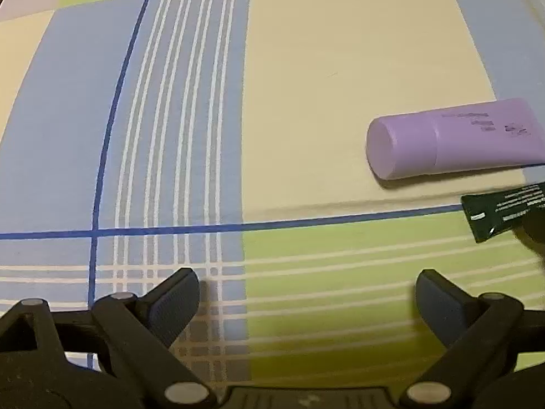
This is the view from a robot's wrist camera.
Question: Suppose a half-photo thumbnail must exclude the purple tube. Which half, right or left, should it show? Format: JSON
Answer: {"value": "left"}

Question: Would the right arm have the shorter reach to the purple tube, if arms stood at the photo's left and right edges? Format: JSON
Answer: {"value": "yes"}

